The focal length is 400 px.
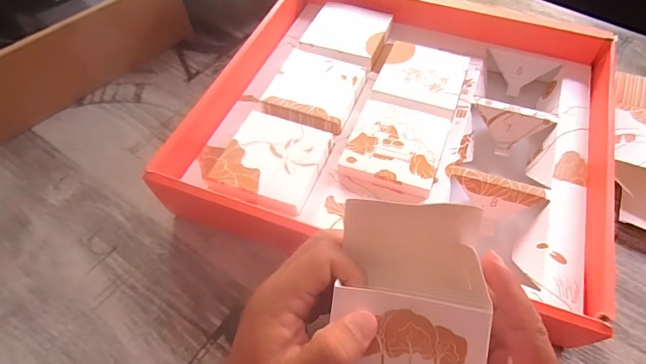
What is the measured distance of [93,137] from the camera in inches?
18.41

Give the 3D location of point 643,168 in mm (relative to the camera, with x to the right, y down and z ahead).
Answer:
(313, -14, 372)

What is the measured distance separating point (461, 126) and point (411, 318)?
24.0cm

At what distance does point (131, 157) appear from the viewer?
0.45 m

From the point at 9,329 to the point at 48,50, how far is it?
0.28 metres

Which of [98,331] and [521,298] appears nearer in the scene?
[521,298]

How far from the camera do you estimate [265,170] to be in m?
0.36

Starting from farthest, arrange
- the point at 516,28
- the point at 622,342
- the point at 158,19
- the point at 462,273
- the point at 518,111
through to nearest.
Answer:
the point at 158,19 > the point at 516,28 > the point at 518,111 > the point at 622,342 > the point at 462,273

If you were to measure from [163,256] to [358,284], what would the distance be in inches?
8.48

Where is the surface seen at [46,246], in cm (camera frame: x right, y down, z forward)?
(-25.3, 5.9, 39.3)

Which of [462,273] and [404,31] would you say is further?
[404,31]

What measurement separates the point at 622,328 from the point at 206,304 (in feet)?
1.15

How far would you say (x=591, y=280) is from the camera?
0.949 ft

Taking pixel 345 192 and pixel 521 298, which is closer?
pixel 521 298

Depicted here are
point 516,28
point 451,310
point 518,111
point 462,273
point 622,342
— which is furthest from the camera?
point 516,28

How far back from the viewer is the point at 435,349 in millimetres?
212

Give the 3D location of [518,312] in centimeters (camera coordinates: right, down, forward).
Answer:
(10.7, 7.2, 21.4)

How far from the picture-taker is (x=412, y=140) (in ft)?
1.22

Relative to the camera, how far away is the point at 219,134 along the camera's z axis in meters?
0.41

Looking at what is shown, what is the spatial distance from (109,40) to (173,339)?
13.95 inches

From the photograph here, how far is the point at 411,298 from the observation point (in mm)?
220

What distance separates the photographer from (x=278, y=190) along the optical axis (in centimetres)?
35.0

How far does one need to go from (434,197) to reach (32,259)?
364 mm
